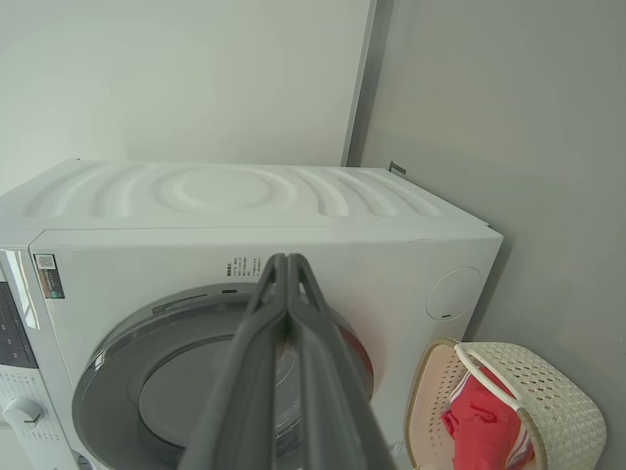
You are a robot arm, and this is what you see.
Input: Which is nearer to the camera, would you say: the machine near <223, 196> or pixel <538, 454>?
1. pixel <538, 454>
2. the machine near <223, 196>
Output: 1.
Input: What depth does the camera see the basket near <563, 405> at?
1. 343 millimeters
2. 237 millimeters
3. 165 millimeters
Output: 1.
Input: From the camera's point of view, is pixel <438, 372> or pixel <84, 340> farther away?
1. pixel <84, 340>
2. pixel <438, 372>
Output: 2.
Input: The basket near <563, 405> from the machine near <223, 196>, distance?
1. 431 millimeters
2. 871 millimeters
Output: 1.
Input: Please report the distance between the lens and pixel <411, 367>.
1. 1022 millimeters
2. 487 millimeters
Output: 2.
